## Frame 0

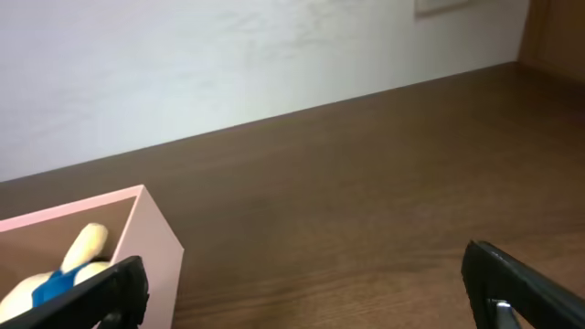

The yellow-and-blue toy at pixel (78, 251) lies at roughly 29.5 cm from the camera.
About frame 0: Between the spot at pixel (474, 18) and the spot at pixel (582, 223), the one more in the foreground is the spot at pixel (582, 223).
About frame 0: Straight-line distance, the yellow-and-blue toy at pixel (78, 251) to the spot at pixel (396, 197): 35.3 cm.
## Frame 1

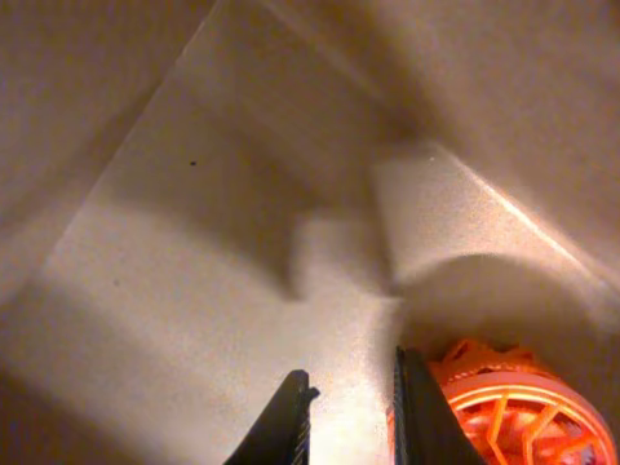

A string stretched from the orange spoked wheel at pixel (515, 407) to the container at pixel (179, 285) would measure 9.4 cm.
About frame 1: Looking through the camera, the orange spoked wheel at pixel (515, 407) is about 10.1 cm away.
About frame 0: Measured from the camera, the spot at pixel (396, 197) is 36.4 cm away.
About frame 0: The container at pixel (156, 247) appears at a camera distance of 30.0 cm.
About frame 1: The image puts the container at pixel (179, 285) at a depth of 12.0 cm.
